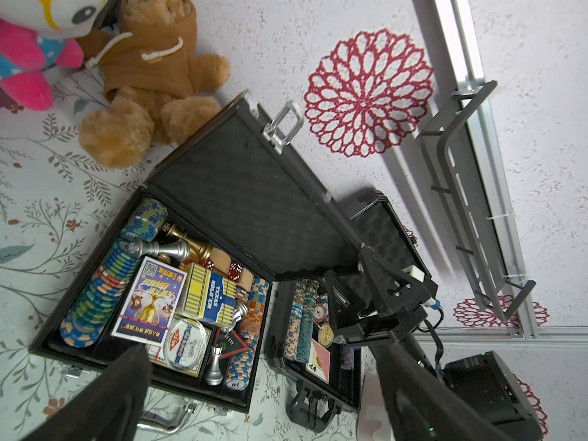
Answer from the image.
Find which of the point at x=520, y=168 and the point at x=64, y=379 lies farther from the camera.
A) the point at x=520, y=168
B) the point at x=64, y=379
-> A) the point at x=520, y=168
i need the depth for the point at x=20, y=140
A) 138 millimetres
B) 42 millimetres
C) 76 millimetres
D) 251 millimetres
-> D) 251 millimetres
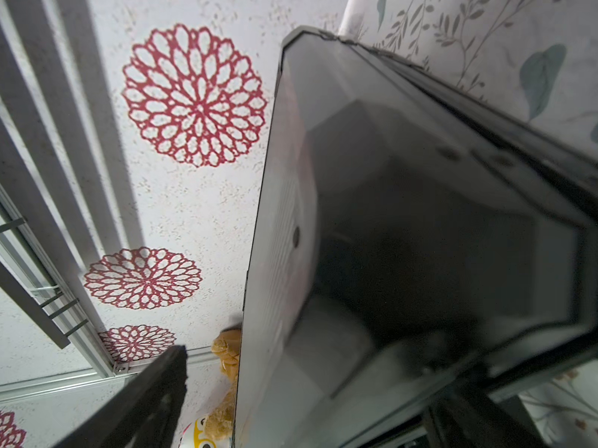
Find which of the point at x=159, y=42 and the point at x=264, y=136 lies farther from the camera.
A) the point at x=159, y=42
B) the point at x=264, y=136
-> B) the point at x=264, y=136
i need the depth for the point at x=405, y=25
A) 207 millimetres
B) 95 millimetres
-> A) 207 millimetres
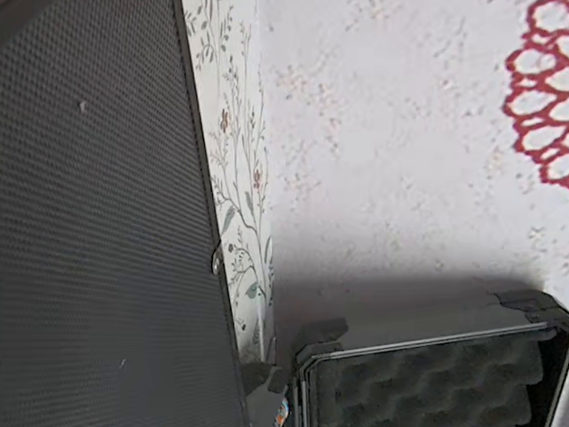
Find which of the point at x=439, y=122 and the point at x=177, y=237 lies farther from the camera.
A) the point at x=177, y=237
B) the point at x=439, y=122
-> B) the point at x=439, y=122
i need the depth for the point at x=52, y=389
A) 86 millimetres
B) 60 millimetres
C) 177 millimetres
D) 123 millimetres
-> C) 177 millimetres
